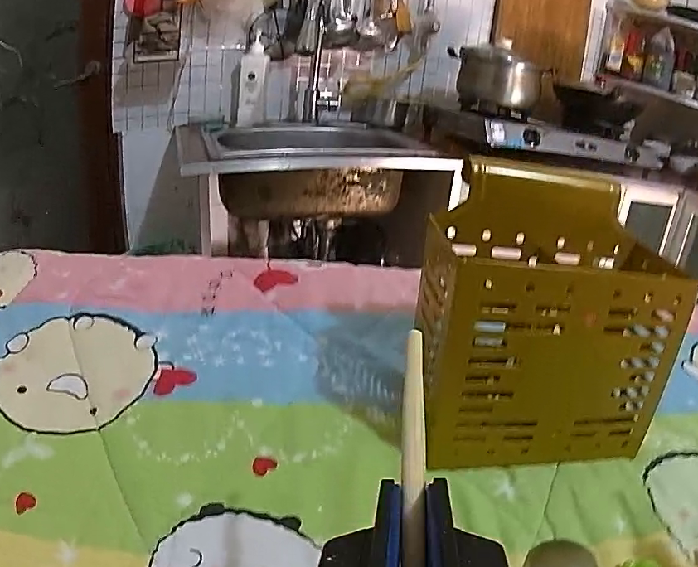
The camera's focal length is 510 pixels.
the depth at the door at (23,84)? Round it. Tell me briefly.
The door at (23,84) sits about 1.22 m away.
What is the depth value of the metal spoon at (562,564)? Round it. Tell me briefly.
Approximately 0.21 m.
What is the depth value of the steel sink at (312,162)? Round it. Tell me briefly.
I'd say 1.03 m.
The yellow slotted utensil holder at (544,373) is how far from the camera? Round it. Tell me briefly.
I'd say 0.26 m.
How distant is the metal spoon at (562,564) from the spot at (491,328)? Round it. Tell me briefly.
It comes to 0.13 m.
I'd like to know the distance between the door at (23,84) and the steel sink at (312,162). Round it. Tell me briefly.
roughly 0.99 m
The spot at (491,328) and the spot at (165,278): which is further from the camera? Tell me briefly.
Probably the spot at (165,278).
